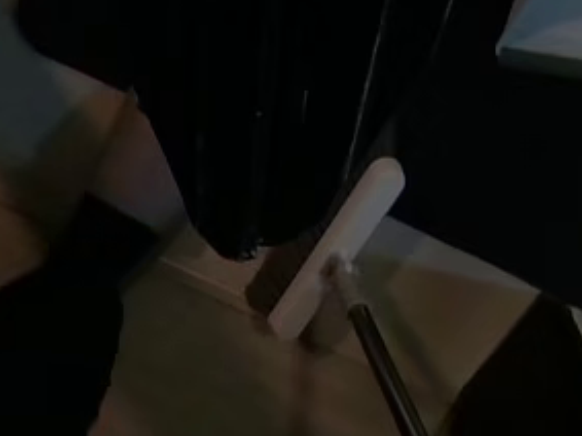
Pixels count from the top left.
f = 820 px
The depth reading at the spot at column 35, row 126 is 78 cm.
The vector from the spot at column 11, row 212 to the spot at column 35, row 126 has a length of 10 cm.
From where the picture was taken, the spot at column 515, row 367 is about 80 cm away.
